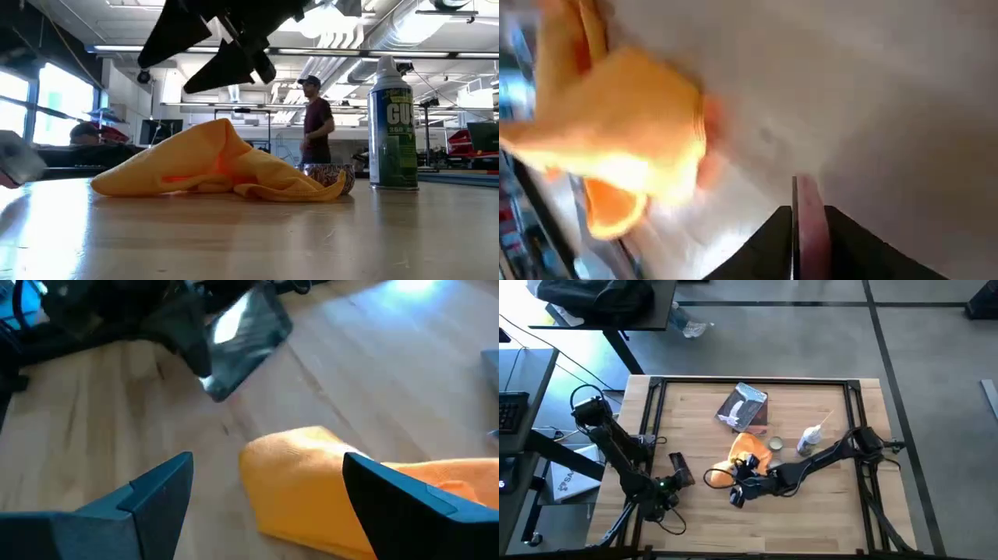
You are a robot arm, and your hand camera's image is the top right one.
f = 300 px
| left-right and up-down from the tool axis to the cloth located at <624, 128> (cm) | left: 10.6, up: 1.6 |
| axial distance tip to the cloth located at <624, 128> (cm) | 8.0 |
